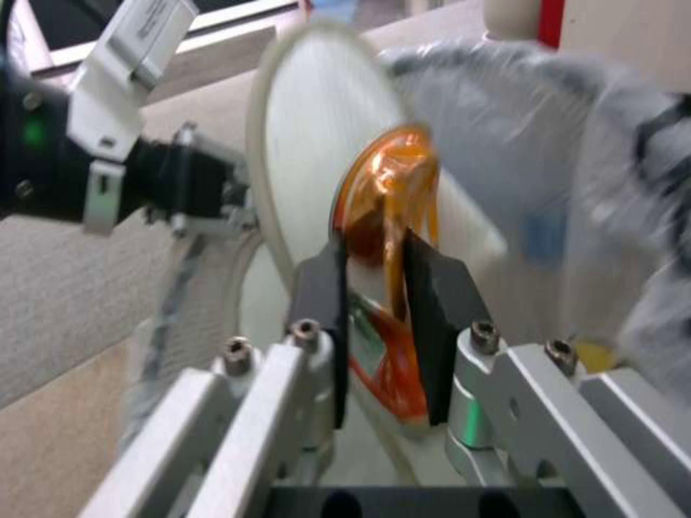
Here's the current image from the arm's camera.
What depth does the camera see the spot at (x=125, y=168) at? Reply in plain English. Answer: Looking through the camera, the spot at (x=125, y=168) is about 16.2 cm away.
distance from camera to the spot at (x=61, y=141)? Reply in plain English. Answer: Looking through the camera, the spot at (x=61, y=141) is about 14.7 cm away.
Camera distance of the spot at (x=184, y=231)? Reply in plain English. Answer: The camera is separated from the spot at (x=184, y=231) by 17.4 cm.
